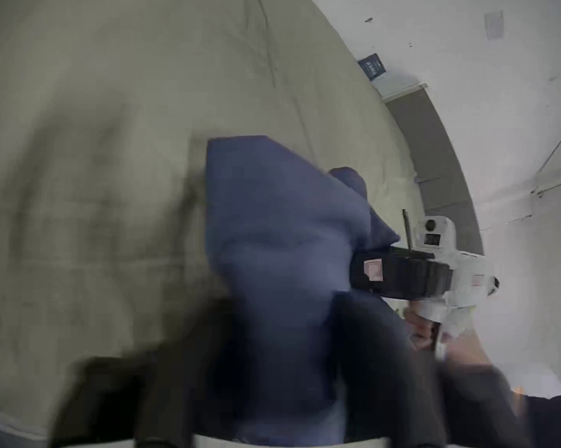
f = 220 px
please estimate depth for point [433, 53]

81.0 cm.

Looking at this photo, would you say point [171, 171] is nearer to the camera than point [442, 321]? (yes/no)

Yes.

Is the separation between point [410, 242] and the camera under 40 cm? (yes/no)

No.

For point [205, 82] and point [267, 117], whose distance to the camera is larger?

Point [267, 117].

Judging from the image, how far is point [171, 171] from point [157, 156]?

1.1 cm.

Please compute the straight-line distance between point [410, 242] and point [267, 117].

67.2 cm.

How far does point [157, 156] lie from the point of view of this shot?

10.2 cm.

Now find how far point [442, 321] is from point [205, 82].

34.9 cm.

